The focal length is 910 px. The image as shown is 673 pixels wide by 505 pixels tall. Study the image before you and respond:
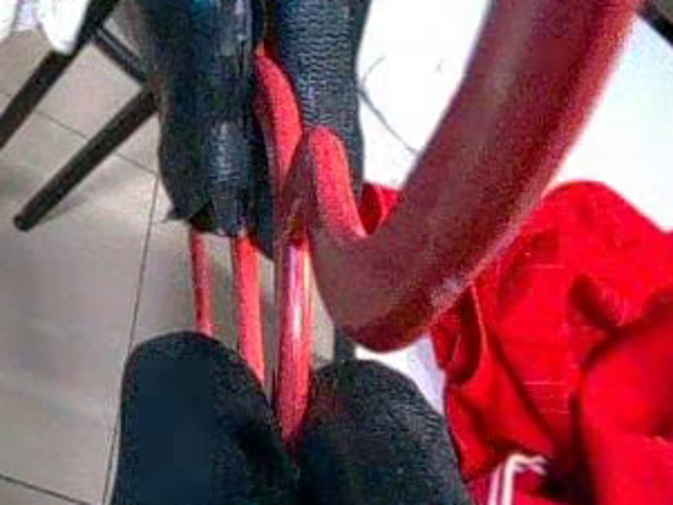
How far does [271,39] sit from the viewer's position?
0.118 m

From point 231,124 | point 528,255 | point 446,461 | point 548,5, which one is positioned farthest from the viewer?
point 528,255

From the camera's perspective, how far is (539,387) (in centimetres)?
45.9

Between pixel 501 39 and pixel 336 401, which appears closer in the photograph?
pixel 501 39

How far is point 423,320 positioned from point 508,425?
16.44 inches

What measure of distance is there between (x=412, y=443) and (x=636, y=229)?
51.4cm

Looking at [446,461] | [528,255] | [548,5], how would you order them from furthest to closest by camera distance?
[528,255] → [446,461] → [548,5]

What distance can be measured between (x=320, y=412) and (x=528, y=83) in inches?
1.44

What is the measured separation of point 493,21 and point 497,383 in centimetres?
42.6

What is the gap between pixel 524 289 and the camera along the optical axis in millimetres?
476

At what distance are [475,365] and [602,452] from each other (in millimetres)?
71

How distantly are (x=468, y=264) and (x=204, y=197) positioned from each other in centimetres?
6.2

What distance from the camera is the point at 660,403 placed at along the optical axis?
472 mm

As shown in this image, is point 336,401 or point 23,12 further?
point 23,12

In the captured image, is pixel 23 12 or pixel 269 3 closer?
pixel 269 3

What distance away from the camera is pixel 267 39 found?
0.118 meters

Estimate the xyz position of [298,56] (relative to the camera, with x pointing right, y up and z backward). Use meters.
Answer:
(-0.005, 0.025, -0.117)

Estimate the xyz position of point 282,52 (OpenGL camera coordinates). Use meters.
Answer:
(-0.007, 0.025, -0.117)

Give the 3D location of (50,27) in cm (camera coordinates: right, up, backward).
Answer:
(-20.5, 16.0, -63.8)

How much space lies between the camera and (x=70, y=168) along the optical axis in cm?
100.1

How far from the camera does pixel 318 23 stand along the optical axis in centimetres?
11.9

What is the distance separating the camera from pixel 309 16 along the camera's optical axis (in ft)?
0.389

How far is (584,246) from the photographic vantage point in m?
0.513
